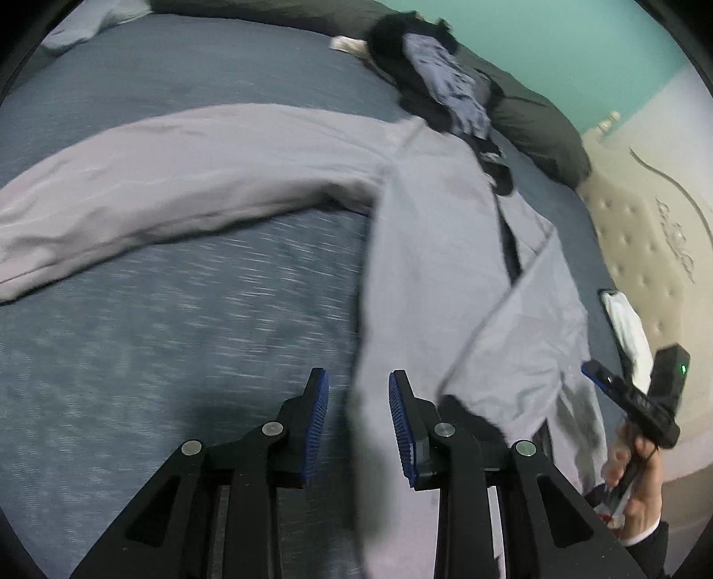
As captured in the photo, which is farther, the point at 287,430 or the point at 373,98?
the point at 373,98

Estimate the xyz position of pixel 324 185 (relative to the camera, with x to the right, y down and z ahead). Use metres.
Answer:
(-0.025, -0.089, 0.196)

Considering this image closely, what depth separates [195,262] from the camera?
0.156 m

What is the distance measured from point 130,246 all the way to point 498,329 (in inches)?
13.19

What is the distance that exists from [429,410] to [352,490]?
0.108m

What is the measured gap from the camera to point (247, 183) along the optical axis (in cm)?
16.3

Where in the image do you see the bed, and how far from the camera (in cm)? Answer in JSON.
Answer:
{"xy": [178, 348], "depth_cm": 13.2}

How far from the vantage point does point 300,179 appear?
18.3 centimetres

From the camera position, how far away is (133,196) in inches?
4.68

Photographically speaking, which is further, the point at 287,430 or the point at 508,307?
the point at 508,307

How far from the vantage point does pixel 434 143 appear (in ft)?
1.117

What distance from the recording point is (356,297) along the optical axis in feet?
0.673

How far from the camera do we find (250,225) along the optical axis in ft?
0.608

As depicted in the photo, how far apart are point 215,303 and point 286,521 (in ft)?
0.472

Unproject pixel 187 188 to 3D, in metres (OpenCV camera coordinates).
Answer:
(-0.110, -0.073, 0.140)

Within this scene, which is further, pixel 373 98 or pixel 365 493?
pixel 373 98

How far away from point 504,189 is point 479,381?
41.9cm

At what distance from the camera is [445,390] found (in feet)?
0.684
